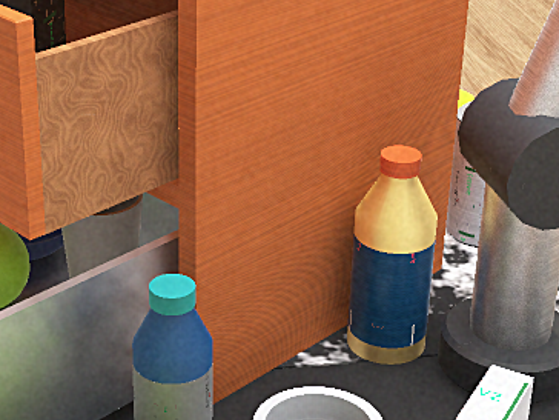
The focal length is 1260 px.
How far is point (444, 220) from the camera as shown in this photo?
1.10 meters

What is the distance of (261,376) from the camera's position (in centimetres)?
97.5

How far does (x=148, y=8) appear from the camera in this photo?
1.10 m

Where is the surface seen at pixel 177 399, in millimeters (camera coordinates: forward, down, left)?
(825, 123, 66)

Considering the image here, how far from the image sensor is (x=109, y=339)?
86.9cm

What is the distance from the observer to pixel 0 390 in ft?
2.65

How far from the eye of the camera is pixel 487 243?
3.050ft

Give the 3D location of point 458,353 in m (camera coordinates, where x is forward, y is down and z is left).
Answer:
(0.954, 0.106, -0.133)

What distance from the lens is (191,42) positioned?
0.79m

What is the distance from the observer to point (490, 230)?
923 millimetres

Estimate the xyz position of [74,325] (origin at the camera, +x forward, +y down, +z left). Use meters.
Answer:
(0.838, 0.076, 0.136)

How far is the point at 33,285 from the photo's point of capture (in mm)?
1038
